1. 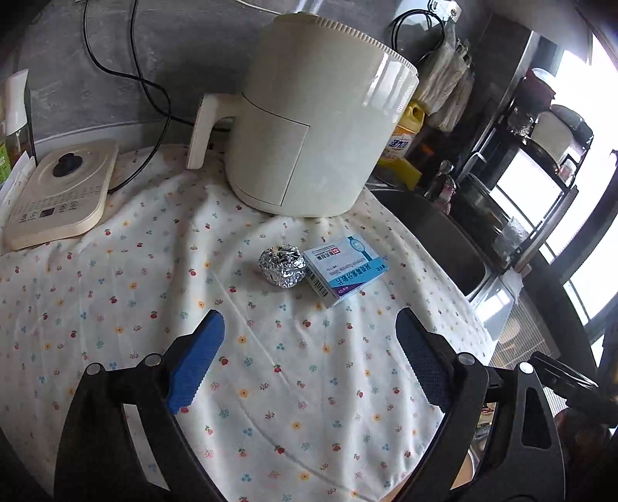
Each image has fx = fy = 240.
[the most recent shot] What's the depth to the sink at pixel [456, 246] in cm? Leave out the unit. 58.3
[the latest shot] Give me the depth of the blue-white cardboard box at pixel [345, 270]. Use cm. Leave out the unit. 26.0
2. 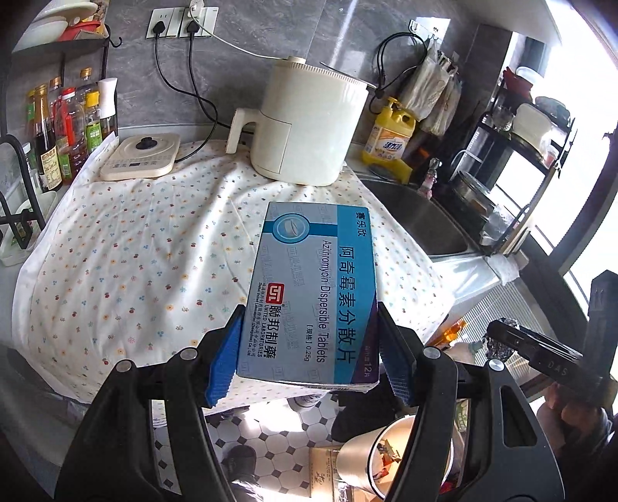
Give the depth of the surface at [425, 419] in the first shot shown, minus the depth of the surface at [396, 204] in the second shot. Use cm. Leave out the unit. -58.8
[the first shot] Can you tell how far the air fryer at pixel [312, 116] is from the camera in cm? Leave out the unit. 22.2
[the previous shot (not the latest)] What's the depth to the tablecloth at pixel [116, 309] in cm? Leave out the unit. 15.8
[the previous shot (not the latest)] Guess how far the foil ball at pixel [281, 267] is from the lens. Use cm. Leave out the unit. 23.2
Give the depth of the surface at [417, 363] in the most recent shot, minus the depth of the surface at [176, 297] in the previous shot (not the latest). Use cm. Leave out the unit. -11.9
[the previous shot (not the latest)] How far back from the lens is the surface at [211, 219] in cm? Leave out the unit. 27.0
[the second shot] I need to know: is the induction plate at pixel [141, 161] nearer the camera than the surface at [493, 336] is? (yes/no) No
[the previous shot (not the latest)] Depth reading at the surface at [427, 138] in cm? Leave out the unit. 65.2
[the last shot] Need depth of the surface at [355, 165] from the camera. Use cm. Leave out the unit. 71.0
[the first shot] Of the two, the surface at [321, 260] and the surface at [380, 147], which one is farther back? surface at [380, 147]
